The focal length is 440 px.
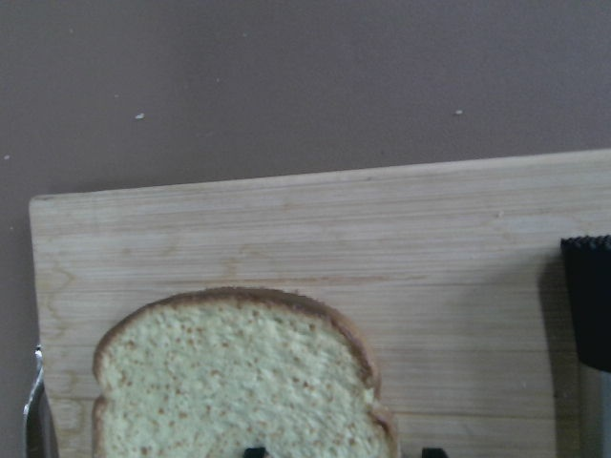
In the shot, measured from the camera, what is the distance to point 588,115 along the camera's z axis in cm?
15.7

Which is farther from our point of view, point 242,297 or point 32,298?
point 32,298

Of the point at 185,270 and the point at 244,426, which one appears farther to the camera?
the point at 185,270

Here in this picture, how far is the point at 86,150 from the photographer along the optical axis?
0.201 meters

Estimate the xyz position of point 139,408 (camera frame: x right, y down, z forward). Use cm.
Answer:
(-6.1, 6.6, 16.1)

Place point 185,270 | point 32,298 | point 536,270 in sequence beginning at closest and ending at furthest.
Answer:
point 536,270, point 185,270, point 32,298

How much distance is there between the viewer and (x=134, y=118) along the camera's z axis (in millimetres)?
195

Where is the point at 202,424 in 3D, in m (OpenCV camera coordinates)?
(-0.037, 0.069, 0.156)

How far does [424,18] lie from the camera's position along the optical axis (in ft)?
0.553

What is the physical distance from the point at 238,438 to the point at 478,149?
0.136 metres

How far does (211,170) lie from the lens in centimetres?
18.8

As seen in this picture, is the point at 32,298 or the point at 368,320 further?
the point at 32,298

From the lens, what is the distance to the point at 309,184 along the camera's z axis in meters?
0.162

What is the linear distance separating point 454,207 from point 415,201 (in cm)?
1.3

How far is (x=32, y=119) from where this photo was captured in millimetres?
207

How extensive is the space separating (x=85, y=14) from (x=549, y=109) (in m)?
0.200

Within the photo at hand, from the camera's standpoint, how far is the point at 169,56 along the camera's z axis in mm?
191

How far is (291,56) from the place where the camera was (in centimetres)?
18.0

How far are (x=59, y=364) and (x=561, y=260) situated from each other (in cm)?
19.8

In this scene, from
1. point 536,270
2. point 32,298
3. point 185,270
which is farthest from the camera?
point 32,298

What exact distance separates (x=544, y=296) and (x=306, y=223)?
0.083 m

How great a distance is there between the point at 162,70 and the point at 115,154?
43mm

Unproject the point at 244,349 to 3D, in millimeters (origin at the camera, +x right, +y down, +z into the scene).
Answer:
(-21, 42, 151)
